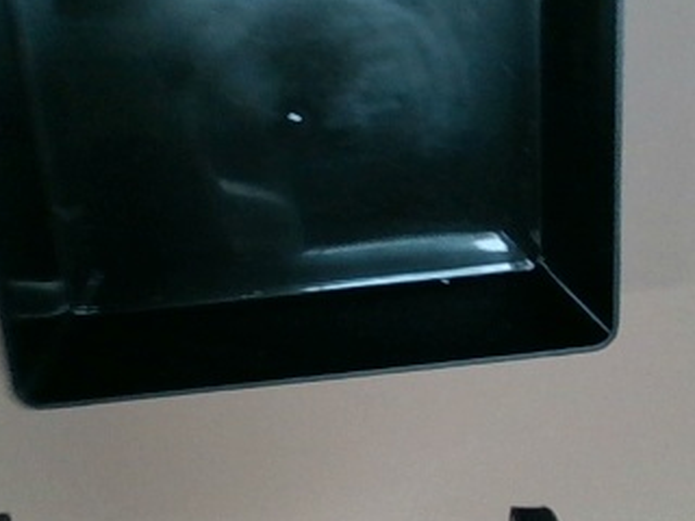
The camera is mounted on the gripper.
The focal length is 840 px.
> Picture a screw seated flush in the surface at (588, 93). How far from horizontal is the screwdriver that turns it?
Around 6 degrees.
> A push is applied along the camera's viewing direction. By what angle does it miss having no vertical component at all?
Around 71 degrees.
